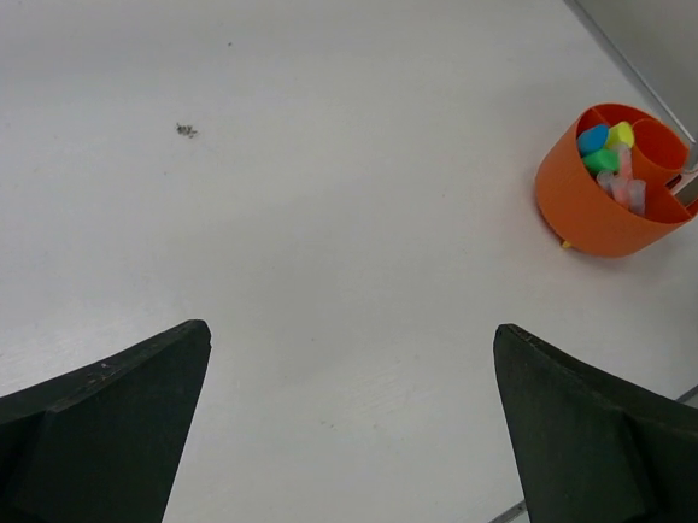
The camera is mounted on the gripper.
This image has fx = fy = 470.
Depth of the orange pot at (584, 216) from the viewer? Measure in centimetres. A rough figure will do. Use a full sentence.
The estimated depth of the orange pot at (584, 216) from the camera is 46 cm.
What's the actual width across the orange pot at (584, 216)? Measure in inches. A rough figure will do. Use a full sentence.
For the orange pot at (584, 216), the width is 6 in.
